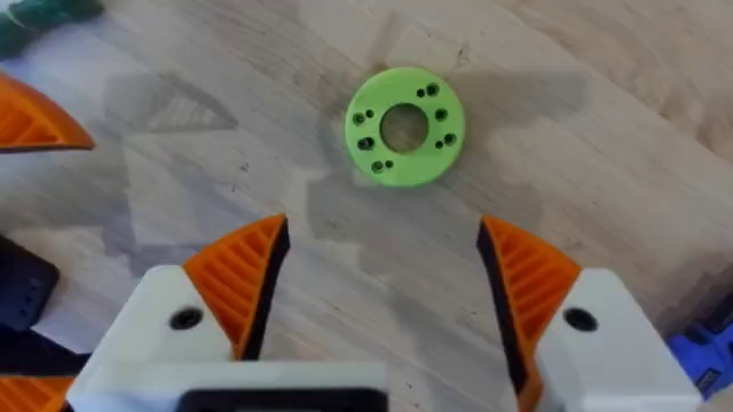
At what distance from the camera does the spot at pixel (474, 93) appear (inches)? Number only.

12.4

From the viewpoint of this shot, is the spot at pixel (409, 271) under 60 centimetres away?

Yes.

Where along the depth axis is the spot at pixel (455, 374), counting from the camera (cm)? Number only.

37.5

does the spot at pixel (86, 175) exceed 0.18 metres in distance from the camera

Yes.

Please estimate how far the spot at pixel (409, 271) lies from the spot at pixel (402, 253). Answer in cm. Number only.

1.7

